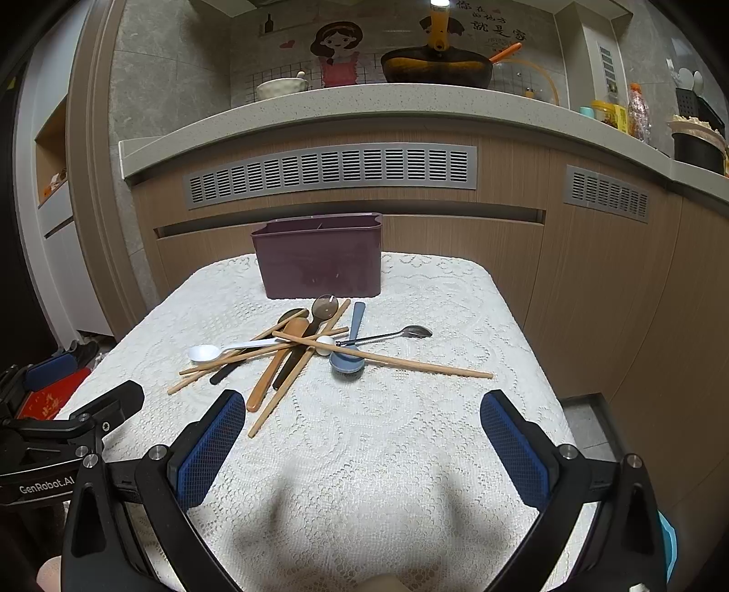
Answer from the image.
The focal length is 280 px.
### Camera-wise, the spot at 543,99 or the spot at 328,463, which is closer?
spot at 328,463

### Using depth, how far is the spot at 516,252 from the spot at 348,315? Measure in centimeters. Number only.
36

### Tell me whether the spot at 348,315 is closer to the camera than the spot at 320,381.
No

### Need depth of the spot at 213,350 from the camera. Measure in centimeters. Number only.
30

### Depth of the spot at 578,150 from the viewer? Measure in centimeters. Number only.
36

